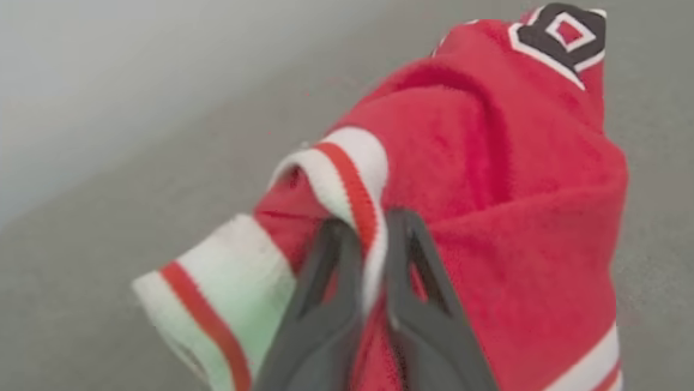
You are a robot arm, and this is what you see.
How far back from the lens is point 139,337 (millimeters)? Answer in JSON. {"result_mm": 357}
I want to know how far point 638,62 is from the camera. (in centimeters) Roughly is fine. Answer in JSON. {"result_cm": 46}
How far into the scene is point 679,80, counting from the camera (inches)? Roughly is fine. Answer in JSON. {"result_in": 18}
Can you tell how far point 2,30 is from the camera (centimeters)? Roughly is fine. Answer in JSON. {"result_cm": 43}
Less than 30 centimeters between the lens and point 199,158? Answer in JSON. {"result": false}
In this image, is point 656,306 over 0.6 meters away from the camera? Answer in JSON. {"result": false}
